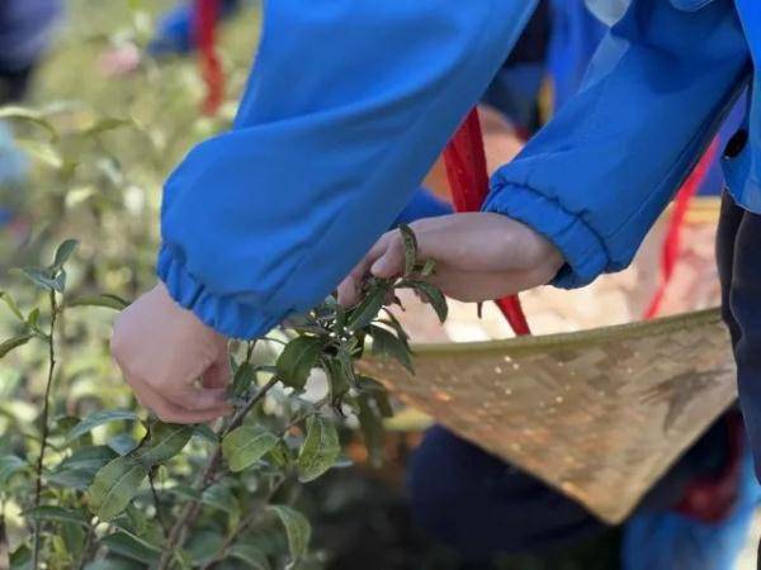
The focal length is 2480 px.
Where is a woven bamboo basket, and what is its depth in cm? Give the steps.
Position in the image: (584, 375)
Endpoints: (401, 400), (728, 345)
Size in pixels = √((728 − 401)² + (400 − 345)²) = 332 px
Actual size ≈ 27.0 cm
Depth = focal length × actual size / size in pixels = 2480 × 27.0 / 332 = 201.7 cm
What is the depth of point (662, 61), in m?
1.73
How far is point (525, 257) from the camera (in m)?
1.65
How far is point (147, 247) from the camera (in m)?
2.60
